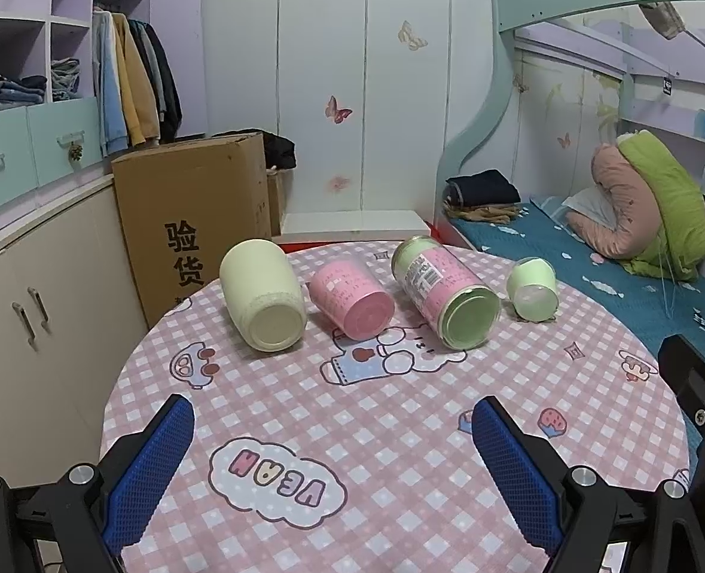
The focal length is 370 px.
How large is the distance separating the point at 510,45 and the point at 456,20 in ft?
0.94

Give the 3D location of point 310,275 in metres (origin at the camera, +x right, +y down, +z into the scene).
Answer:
(-0.055, -0.014, 0.475)

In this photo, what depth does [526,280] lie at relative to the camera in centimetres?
36.4

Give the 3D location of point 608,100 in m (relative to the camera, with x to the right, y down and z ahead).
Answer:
(1.458, -1.056, 1.503)

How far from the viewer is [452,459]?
22.8cm

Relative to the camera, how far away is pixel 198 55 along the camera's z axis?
1271 millimetres

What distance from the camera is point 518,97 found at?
4.988 feet

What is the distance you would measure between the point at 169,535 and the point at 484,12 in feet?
6.59

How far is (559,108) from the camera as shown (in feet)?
5.06

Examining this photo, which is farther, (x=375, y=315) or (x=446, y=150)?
(x=446, y=150)

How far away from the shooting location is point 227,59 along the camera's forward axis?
135.1 centimetres

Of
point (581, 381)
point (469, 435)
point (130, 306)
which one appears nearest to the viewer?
point (469, 435)

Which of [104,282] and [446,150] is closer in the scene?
[104,282]

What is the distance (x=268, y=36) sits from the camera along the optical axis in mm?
1326

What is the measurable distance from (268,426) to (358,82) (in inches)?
62.68

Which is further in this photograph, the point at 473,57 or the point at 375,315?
the point at 473,57

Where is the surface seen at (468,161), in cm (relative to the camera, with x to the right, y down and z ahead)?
(57.0, -61.2, 166.7)

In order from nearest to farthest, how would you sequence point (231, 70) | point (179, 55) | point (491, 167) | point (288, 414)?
point (288, 414) → point (179, 55) → point (231, 70) → point (491, 167)

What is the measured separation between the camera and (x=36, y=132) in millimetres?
634

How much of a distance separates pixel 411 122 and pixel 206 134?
939 mm

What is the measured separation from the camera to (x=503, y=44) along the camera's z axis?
1.37 metres

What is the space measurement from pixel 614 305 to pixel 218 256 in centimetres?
124.2

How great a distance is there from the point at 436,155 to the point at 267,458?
1.68 m
